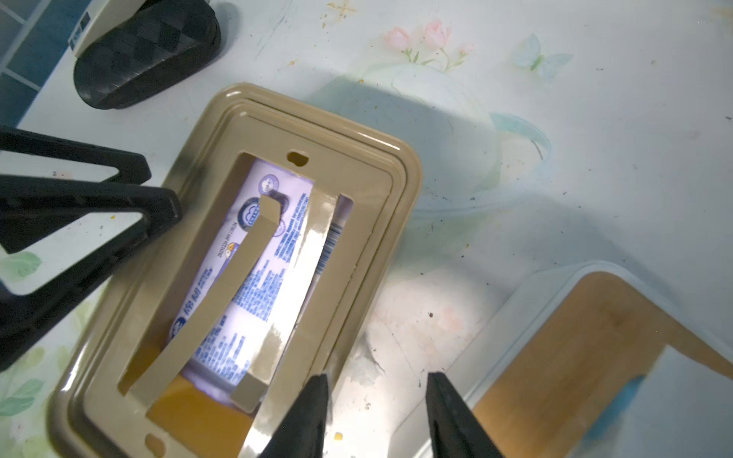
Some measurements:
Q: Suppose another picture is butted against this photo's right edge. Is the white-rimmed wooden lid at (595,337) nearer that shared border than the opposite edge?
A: yes
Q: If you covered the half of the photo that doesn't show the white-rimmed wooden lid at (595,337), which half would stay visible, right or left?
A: right
